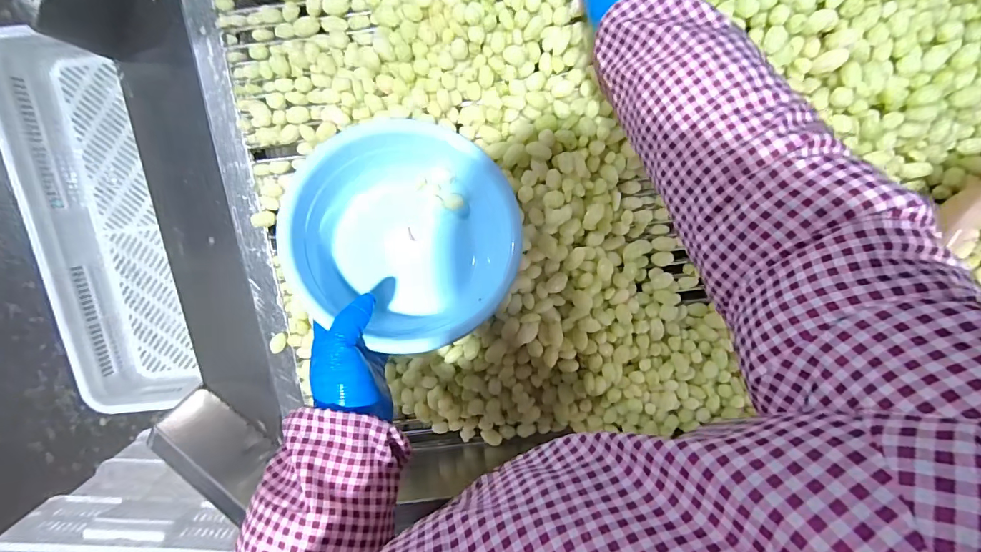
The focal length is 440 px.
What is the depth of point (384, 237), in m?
0.394
